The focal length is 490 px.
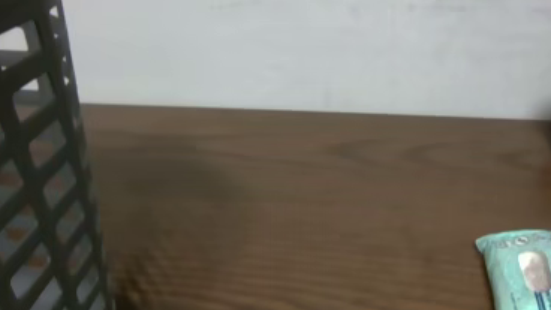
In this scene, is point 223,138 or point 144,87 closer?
point 223,138

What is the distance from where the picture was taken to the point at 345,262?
0.414m

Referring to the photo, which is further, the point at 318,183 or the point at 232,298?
the point at 318,183

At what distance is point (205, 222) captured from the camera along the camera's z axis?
47.5cm

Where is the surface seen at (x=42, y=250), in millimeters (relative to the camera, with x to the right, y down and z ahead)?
(-110, 46, 246)

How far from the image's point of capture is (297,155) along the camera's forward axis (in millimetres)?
568

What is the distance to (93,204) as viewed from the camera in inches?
11.24

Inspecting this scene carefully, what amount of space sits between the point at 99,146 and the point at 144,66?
0.419 feet

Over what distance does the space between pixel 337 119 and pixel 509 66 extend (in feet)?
0.739

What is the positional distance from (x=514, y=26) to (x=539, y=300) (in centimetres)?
35.9

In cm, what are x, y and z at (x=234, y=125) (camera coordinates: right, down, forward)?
(-5.0, -3.7, 63.7)

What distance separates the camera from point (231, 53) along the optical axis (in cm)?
64.0

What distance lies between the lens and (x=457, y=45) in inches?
22.71

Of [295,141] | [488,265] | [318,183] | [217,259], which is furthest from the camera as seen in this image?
[295,141]

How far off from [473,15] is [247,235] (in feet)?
1.204

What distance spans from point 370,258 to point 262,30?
0.330 metres

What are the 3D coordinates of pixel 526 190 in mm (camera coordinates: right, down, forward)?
(264, 37, 481)

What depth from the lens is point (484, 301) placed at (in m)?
0.364

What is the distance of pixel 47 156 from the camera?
240 mm

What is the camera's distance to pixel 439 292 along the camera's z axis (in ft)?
1.233

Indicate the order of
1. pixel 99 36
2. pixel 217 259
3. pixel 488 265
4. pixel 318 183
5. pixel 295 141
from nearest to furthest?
1. pixel 488 265
2. pixel 217 259
3. pixel 318 183
4. pixel 295 141
5. pixel 99 36

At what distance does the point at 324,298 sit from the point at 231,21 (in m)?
0.376
